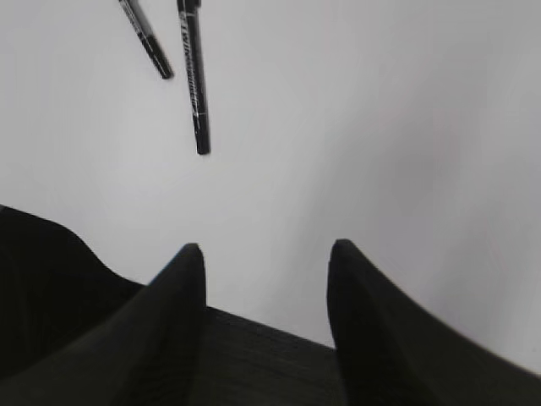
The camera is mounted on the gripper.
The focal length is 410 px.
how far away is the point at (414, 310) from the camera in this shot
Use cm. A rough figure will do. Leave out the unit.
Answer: 8
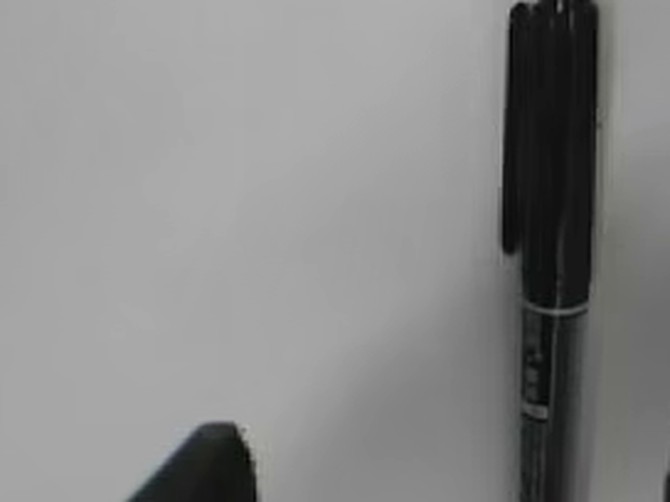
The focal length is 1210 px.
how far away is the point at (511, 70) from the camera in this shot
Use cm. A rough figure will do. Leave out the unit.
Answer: 17
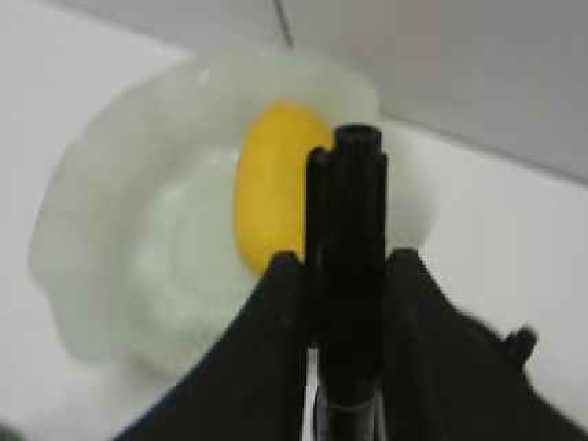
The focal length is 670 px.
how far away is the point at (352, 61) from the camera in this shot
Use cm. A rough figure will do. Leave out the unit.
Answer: 44
